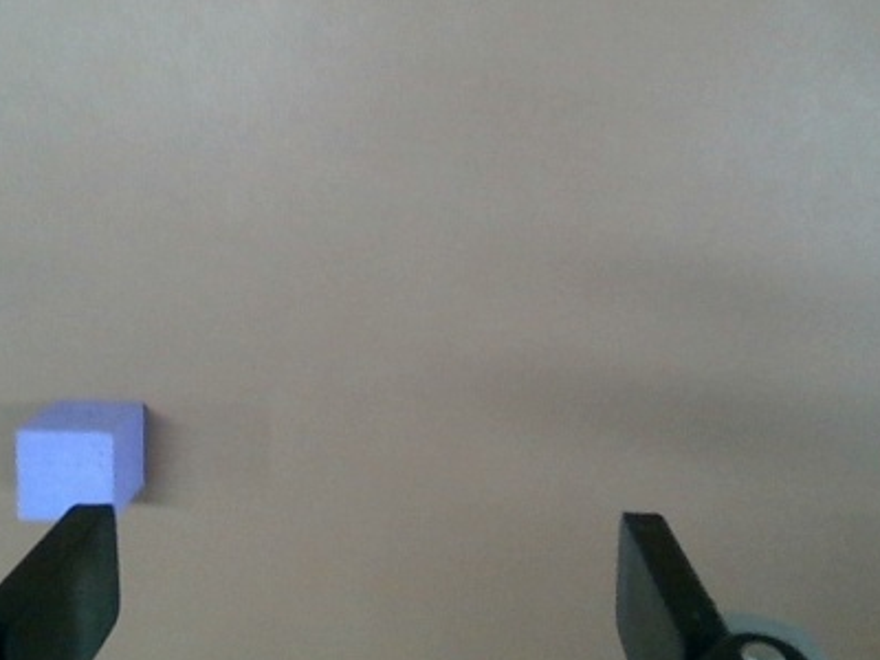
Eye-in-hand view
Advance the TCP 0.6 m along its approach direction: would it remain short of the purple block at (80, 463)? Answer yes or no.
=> no
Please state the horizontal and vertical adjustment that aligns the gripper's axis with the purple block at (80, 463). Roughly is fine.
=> 21 cm left, 11 cm down
